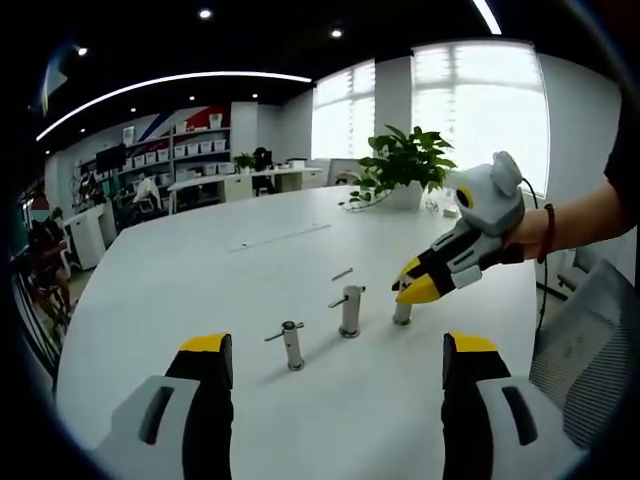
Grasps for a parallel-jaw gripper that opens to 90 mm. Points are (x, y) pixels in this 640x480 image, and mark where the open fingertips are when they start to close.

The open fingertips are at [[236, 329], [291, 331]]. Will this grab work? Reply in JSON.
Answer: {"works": false, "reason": "finger_hits_object"}

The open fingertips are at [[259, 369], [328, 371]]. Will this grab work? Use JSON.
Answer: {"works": false, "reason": "misses"}

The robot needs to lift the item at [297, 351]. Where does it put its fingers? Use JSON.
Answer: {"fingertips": [[264, 345], [325, 345]]}

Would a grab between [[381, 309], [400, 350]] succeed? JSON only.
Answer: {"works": false, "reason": "misses"}

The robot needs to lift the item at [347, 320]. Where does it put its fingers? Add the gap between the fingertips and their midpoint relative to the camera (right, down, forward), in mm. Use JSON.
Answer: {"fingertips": [[333, 300], [371, 321]], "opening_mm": 56, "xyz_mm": [21, 77, 234]}

